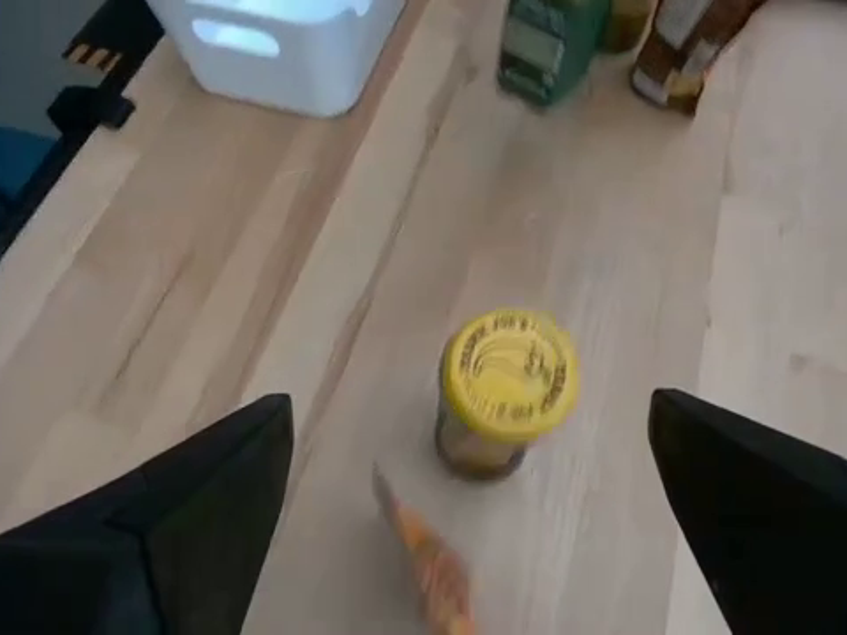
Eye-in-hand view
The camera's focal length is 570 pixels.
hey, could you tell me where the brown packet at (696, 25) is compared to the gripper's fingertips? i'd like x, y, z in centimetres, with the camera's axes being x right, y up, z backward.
(15.8, 19.5, -22.9)
